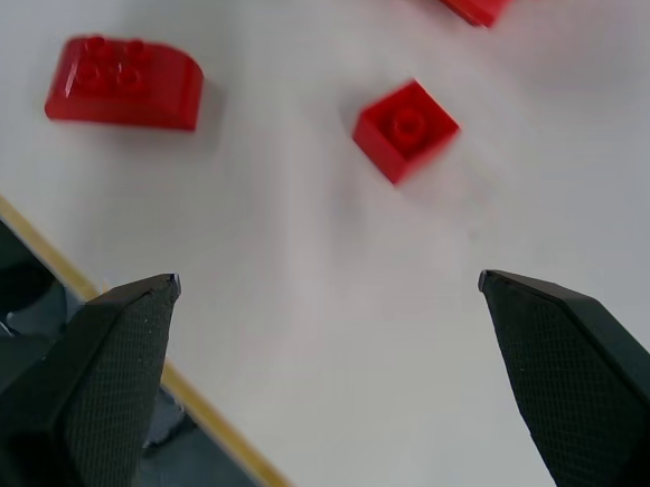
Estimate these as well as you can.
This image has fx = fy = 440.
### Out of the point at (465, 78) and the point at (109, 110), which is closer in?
the point at (109, 110)

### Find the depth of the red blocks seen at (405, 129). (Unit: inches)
7.2 in

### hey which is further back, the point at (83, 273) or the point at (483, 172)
the point at (483, 172)

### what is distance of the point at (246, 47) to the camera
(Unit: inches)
8.5 in

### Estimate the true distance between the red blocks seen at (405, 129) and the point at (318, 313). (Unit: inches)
3.3 in

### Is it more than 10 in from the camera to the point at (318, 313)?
no

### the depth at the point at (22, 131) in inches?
7.6 in

